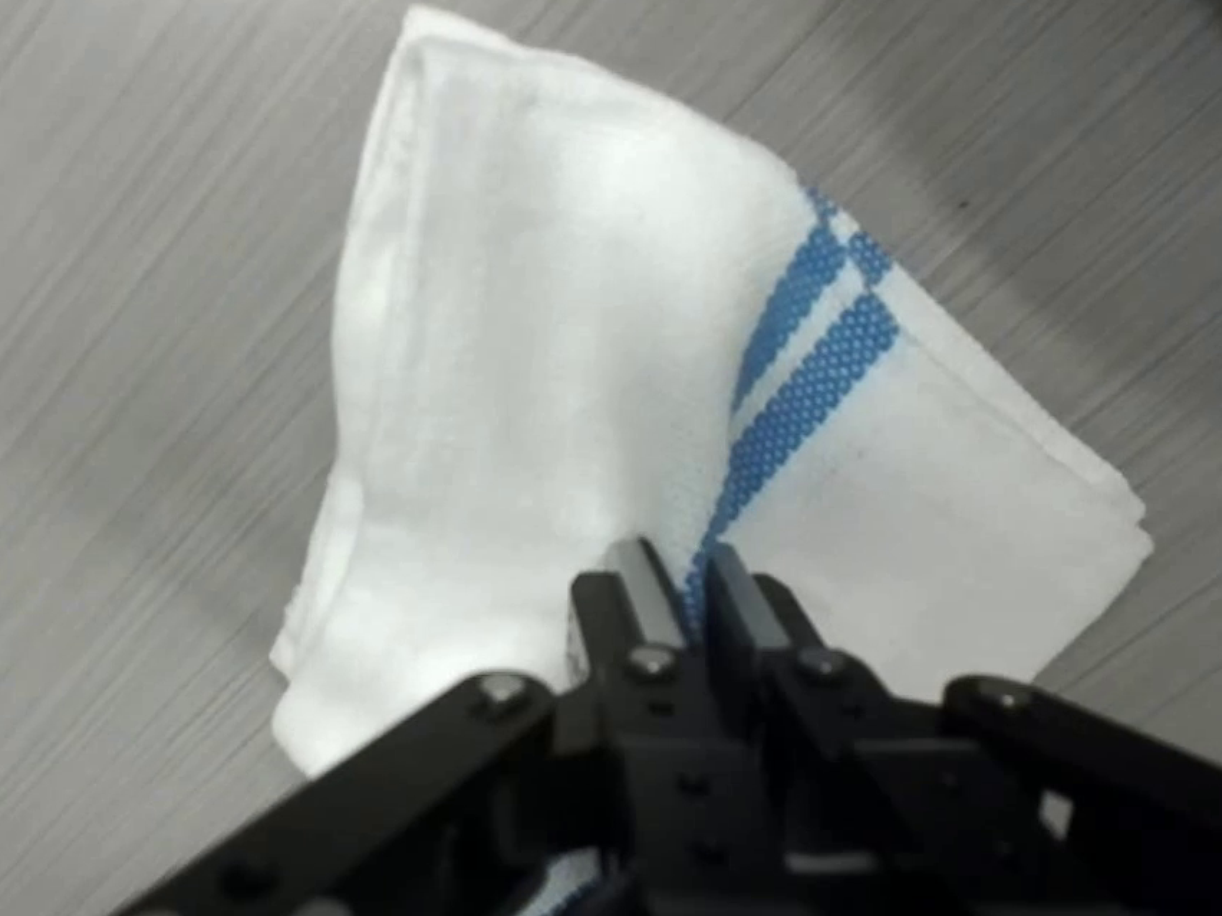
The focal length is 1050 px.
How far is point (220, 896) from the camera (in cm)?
9.1
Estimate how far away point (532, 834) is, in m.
0.123
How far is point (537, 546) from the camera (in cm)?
17.5
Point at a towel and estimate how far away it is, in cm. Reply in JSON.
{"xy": [651, 358], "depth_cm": 15.9}
